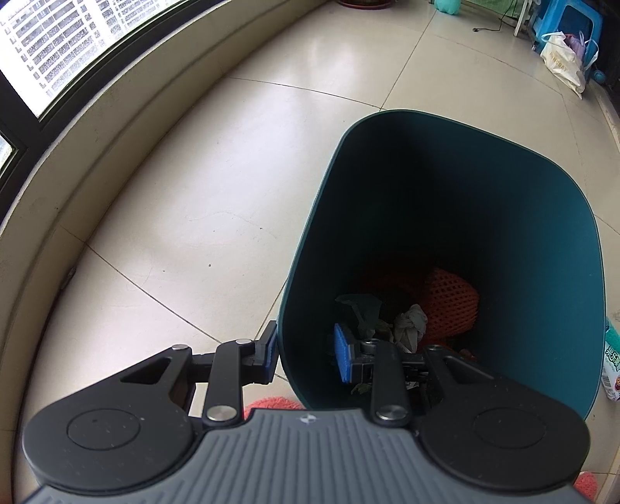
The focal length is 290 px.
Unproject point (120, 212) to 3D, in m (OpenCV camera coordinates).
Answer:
(-0.418, -0.106, 0.544)

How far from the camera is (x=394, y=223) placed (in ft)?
1.061

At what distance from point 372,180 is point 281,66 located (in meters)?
0.691

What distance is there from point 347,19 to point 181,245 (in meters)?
1.019

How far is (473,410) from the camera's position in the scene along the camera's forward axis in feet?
0.192

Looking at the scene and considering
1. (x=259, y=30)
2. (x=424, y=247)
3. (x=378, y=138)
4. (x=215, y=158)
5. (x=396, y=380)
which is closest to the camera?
(x=396, y=380)

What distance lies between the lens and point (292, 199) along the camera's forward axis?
51.3cm

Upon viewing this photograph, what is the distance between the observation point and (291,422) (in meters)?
0.062

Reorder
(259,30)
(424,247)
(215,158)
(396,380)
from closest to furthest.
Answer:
(396,380)
(424,247)
(215,158)
(259,30)

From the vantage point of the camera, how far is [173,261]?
0.484 m

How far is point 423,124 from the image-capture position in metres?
0.184

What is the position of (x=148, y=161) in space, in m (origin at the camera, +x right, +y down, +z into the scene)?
(-0.384, -0.234, 0.593)

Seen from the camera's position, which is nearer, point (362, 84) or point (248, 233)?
point (248, 233)

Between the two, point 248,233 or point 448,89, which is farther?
point 448,89

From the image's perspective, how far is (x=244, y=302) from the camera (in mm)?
447

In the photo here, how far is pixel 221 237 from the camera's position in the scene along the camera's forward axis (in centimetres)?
49.4

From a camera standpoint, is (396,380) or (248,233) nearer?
(396,380)

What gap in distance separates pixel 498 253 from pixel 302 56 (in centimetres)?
77.6

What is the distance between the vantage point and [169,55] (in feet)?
1.714

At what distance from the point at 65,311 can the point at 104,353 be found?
17.0 centimetres

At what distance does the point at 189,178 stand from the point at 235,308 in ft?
0.994

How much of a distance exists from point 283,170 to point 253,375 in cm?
49.1

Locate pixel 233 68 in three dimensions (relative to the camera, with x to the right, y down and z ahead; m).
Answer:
(-0.226, -0.575, 0.716)
